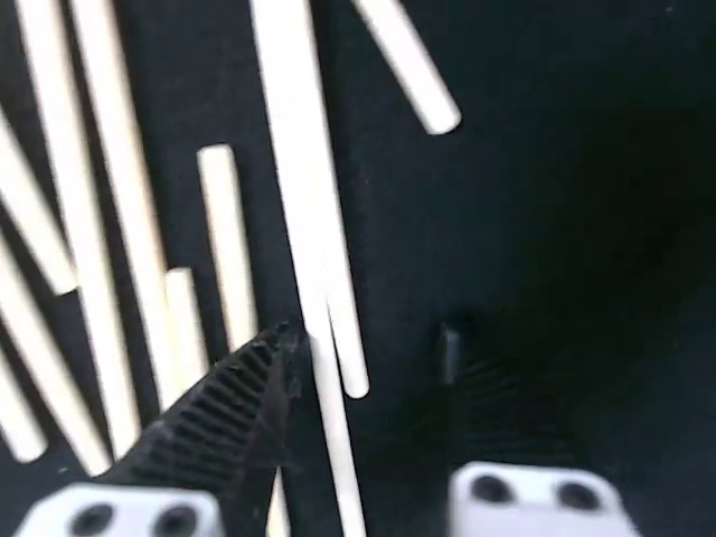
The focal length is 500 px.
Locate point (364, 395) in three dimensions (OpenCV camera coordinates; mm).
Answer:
(-1, 33, 131)

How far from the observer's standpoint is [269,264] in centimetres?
11.6

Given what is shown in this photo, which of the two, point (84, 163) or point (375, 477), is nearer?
point (84, 163)

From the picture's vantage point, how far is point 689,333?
0.426 feet

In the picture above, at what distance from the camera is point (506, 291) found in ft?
0.399

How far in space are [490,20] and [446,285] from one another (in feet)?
0.186

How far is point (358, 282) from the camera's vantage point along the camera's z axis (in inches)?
4.67

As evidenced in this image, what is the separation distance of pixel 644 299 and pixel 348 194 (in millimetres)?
78

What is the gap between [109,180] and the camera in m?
0.105

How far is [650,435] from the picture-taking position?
0.141m

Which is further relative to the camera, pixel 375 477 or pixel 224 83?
pixel 375 477

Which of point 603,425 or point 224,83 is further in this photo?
point 603,425

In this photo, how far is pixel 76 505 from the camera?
74 mm

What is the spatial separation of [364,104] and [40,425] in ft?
0.365

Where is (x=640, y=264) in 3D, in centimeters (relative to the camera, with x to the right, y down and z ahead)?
(6.5, -0.1, 12.1)

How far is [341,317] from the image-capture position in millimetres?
121

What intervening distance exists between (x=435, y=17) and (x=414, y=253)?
49 millimetres

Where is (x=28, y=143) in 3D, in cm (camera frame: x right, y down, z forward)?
(-6.8, -2.5, 10.1)

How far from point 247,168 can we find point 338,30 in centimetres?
3.3

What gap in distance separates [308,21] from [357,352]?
0.244 feet

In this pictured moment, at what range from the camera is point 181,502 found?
2.97 inches
